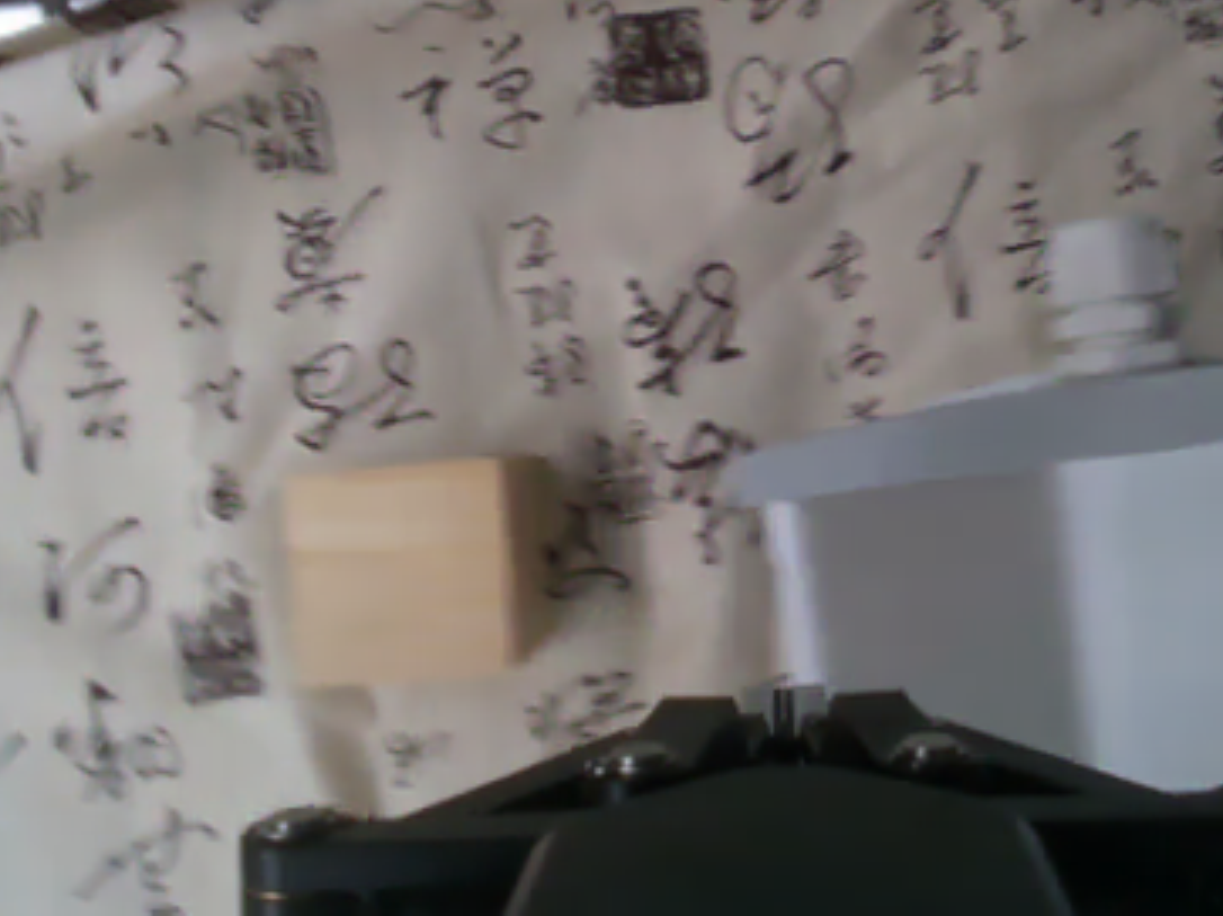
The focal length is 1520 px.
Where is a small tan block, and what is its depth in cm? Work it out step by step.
Location: (413, 539)
Endpoints: (416, 466), (429, 676)
Apparent size = √((429 − 416)² + (676 − 466)²) = 210 px
Real size ≈ 5.8 cm
Depth = focal length × real size ÷ apparent size = 1520 × 5.8 ÷ 210 = 42.0 cm
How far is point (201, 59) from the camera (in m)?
0.438
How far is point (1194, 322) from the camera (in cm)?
48.4
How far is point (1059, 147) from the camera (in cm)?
49.0
